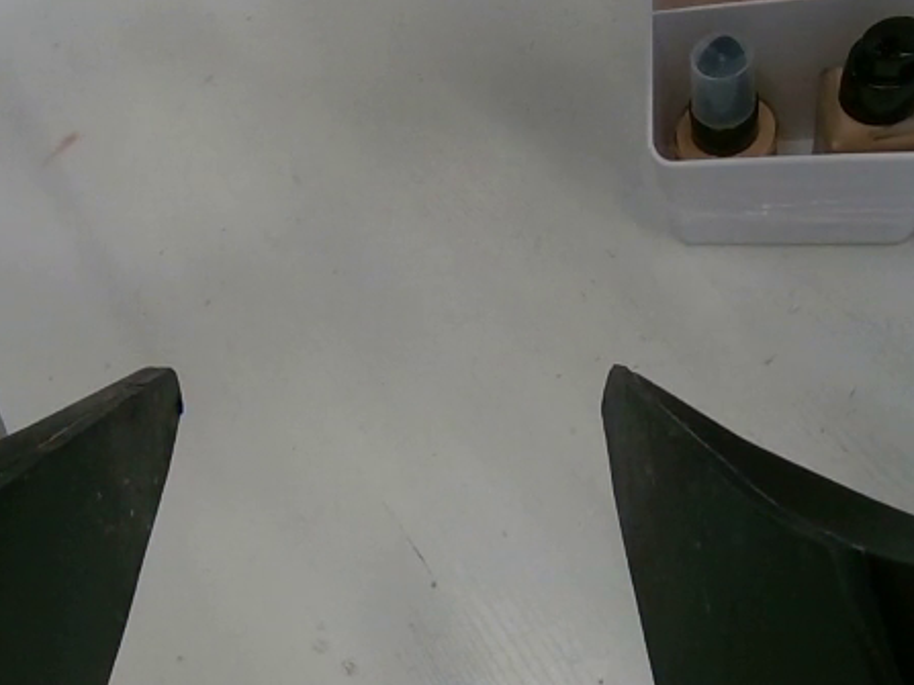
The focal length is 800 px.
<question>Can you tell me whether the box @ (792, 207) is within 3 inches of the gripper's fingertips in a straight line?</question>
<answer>No</answer>
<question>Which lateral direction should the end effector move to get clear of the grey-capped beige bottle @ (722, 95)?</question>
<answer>Left</answer>
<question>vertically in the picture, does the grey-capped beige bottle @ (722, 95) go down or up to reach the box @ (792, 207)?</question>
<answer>Down</answer>
